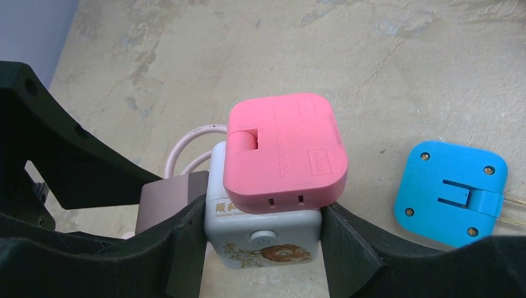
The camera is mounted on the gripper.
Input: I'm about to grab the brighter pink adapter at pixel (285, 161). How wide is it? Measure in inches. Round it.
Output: 2 inches
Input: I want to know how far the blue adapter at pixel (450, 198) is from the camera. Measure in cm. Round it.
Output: 17 centimeters
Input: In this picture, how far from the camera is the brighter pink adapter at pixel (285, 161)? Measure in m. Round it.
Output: 0.12 meters
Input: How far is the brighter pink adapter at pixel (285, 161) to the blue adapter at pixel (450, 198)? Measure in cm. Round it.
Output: 13 centimeters
